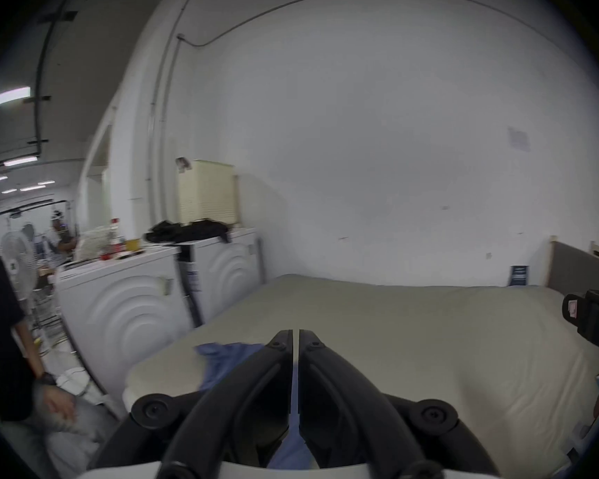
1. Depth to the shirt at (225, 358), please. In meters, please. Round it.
0.53
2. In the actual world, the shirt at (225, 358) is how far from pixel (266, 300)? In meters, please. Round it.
0.46
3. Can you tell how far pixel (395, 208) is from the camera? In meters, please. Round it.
1.08
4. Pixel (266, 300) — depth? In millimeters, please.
975
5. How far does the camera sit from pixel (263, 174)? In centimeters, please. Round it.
140
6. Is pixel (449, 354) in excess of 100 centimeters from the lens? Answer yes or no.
No
